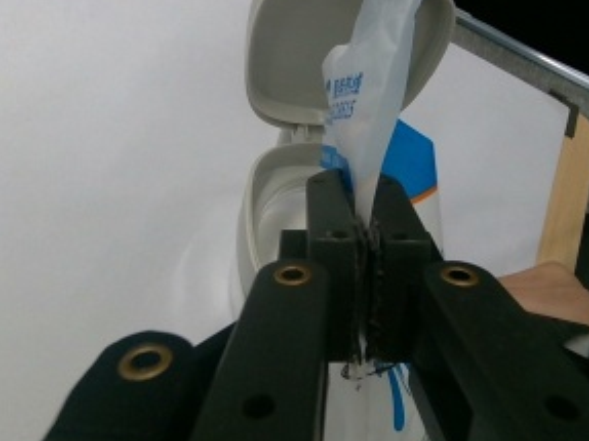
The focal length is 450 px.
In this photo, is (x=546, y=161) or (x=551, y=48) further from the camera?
(x=551, y=48)

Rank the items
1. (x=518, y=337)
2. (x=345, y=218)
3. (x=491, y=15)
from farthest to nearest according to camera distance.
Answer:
1. (x=491, y=15)
2. (x=345, y=218)
3. (x=518, y=337)

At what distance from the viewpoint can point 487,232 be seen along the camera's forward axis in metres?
0.32

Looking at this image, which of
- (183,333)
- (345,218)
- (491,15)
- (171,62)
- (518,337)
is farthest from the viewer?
(491,15)

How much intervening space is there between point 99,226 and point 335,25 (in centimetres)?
18.6

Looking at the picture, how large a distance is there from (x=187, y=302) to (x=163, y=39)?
0.20 m

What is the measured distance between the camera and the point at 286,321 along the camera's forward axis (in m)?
0.07

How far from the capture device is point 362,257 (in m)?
0.09

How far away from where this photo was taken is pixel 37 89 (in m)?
0.30

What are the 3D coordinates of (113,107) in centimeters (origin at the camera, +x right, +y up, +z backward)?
(-12.1, 7.6, -30.6)

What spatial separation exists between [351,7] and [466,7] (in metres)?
1.27

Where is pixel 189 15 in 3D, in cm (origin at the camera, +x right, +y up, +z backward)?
(-8.2, 16.2, -35.3)

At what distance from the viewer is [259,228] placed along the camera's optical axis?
0.611ft

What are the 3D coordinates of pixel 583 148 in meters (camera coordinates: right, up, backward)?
(0.270, 0.067, -0.397)

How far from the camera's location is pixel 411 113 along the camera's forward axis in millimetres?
352

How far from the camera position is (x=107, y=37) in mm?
329

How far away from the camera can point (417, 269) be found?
3.32 inches

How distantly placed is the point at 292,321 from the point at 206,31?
0.33m

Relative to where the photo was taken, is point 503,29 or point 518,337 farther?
point 503,29

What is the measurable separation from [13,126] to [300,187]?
0.20 meters

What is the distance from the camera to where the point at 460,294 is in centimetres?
7.1

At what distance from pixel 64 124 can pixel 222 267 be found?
0.14m

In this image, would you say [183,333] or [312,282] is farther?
[183,333]
